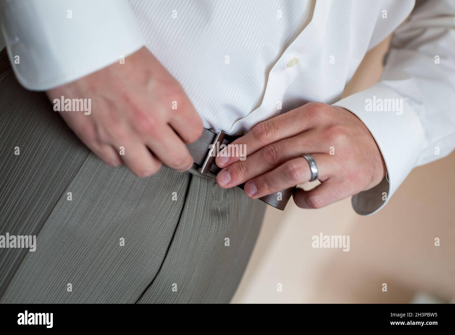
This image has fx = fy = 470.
The shirt cuff at (388, 138) to the metal belt buckle at (211, 155), how far, in millimeters?
Answer: Straight line: 165 millimeters.
How long is the metal belt buckle at (211, 155) from one end to the other, in millimeters?
Answer: I'd guess 40 millimeters.
How wide is the leather belt at (212, 169), so I know how far to open the claw, in millimeters?
Answer: About 39 millimeters.
